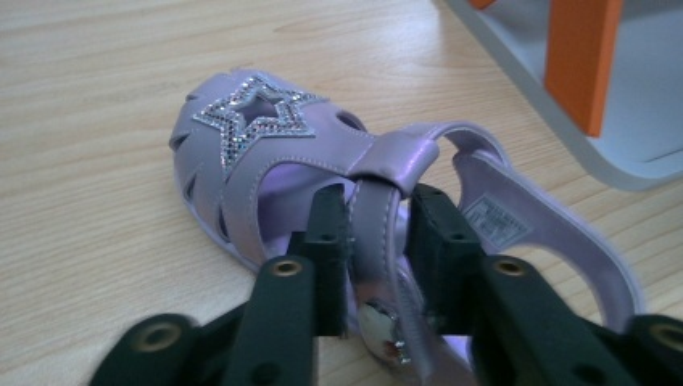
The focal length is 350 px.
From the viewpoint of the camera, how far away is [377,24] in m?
0.228

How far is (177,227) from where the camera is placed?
0.503 feet

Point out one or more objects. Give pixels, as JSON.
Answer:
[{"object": "printed label", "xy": [493, 219]}, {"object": "metal buckle", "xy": [382, 327]}, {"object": "glittering star cut-out", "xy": [260, 118]}]

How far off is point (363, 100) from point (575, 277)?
13.3cm

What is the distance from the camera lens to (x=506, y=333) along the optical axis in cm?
5.7

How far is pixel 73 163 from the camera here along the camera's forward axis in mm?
166

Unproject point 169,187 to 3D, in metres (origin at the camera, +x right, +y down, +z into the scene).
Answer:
(-0.080, -0.003, 0.163)

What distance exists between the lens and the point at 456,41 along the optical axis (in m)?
0.224

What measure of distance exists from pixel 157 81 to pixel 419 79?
0.491 ft

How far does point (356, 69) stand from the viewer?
20.6 centimetres

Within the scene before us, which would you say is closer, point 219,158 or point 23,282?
point 219,158

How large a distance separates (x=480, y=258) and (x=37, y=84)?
0.783ft

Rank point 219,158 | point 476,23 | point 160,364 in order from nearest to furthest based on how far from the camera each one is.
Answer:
point 160,364 → point 219,158 → point 476,23

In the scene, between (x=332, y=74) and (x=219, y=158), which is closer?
(x=219, y=158)

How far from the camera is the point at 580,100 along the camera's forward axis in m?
0.171

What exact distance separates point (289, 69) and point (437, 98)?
3.43 inches

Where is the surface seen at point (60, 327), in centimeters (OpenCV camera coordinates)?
(-10.7, 5.1, 13.1)

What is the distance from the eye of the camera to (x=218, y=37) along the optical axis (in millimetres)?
214
